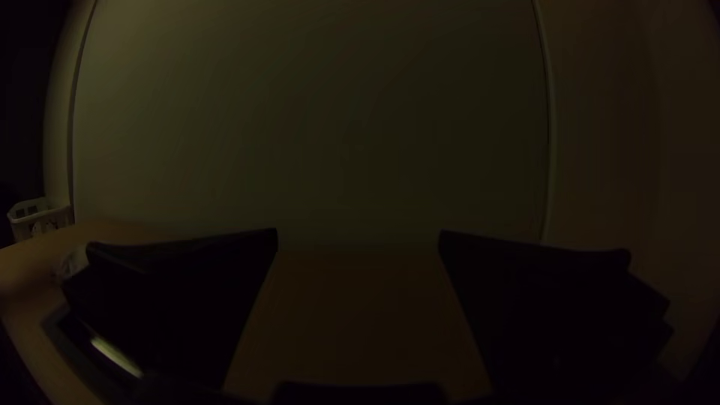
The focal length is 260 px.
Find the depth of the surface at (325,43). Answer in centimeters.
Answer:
The camera is 55.4 cm from the surface at (325,43).
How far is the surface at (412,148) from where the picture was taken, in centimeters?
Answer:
I'd say 57.4 cm.
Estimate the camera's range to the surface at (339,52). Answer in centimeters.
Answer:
About 55.6 cm.
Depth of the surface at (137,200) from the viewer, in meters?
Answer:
Somewhere near 0.585 m.
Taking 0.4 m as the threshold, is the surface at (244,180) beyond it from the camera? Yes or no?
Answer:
yes
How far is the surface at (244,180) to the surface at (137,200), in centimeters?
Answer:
The distance is about 42.4 cm.
